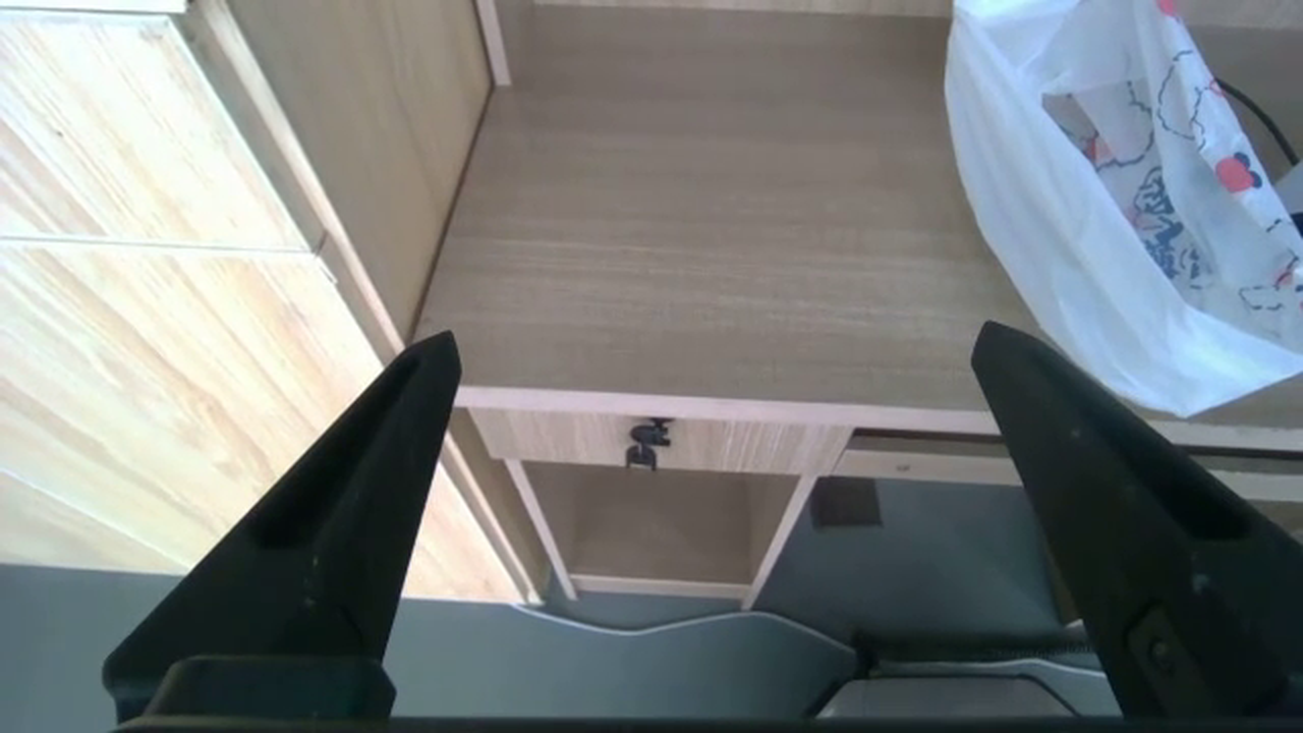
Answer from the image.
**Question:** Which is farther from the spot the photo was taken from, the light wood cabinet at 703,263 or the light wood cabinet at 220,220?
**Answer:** the light wood cabinet at 703,263

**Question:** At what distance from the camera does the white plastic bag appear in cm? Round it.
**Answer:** 53 centimeters

